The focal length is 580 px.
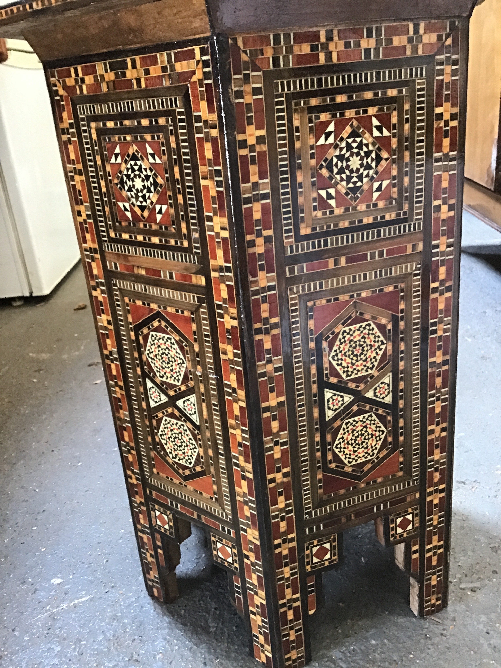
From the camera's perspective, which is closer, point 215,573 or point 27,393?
point 215,573

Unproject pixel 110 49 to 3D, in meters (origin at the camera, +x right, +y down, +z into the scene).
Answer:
(-0.21, -0.42, 0.86)

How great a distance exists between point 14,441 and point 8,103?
1.79 m

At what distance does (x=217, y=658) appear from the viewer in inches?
44.8

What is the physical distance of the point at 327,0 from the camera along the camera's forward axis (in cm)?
76

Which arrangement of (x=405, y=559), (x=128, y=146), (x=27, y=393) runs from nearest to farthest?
(x=128, y=146), (x=405, y=559), (x=27, y=393)

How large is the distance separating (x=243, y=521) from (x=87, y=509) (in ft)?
2.54

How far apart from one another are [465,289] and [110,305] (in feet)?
7.06

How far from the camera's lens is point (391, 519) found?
1.10 meters

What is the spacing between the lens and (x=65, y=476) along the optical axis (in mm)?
1778

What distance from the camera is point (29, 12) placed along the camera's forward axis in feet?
2.72

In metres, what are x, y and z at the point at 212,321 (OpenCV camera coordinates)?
(-0.06, -0.02, 0.92)

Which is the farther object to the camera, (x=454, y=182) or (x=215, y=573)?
(x=215, y=573)

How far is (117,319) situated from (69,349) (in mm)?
1688

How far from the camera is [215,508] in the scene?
1057mm

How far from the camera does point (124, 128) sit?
913 mm

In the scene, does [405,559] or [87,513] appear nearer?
[405,559]

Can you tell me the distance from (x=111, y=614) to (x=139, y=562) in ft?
0.53

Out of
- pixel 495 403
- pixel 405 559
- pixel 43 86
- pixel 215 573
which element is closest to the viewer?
pixel 405 559

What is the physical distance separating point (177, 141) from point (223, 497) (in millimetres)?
602

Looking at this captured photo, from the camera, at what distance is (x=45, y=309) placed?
318cm

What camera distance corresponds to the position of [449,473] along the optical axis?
1.12m

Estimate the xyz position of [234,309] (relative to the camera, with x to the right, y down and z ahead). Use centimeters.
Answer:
(-2, -4, 87)
